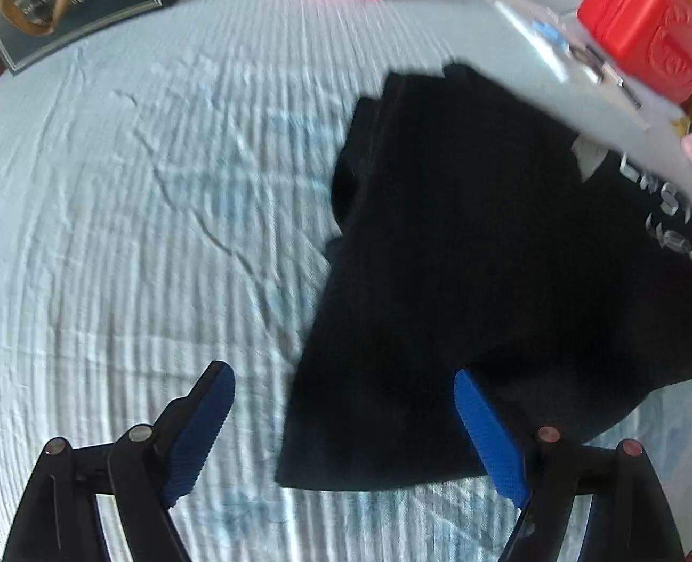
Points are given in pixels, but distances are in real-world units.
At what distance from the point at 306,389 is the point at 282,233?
0.079m

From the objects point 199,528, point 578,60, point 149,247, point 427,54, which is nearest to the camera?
point 199,528

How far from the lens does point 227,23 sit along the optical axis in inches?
8.75

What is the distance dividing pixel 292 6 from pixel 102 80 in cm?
19.7

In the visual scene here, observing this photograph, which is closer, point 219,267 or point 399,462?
point 399,462

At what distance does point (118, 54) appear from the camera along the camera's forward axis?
0.673ft

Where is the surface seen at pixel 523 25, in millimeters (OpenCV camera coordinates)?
(228, -323, 273)

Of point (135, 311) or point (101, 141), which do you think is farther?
point (101, 141)

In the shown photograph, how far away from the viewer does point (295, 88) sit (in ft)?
0.649

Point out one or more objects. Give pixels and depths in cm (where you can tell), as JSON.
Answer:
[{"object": "black T-shirt", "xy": [476, 264]}, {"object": "pale blue bed sheet", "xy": [102, 238], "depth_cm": 15.5}]

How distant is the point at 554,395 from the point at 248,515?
15.8 centimetres

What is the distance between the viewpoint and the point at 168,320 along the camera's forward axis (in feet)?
0.481

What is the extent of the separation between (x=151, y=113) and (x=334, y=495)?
26.6 cm

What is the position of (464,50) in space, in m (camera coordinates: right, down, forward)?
(0.112, -0.216, 0.237)

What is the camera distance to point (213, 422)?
0.300ft

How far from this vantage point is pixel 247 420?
13.8 cm

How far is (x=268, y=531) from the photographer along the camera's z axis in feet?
0.399

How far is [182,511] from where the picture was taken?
0.390 ft
